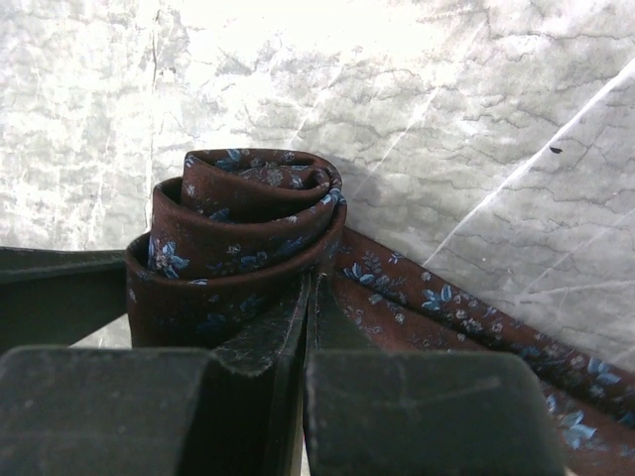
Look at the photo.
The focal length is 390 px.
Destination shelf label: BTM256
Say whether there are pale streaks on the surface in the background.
Yes, pale streaks run across the surface.
distance the spot at (452, 433) and the roll at (238, 217)
Measure in centimeters.
Between the spot at (452, 433) and the roll at (238, 217), the distance is 9.8 centimetres.
Compute the depth of the roll at (238, 217) in camera coordinates. Measure in centimeters.
The roll at (238, 217) is at a depth of 11.8 centimetres.
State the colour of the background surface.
The background surface is light grey.
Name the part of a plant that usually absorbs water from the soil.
the roots
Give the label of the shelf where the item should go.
The item should go to the shelf labelled BTM256.
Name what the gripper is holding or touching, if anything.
a rolled-up floral fabric strip
I need to know which of the spot at (614, 50) and the spot at (49, 370) is farther from the camera.
In this photo, of the spot at (614, 50) and the spot at (49, 370), the more distant one is the spot at (614, 50).
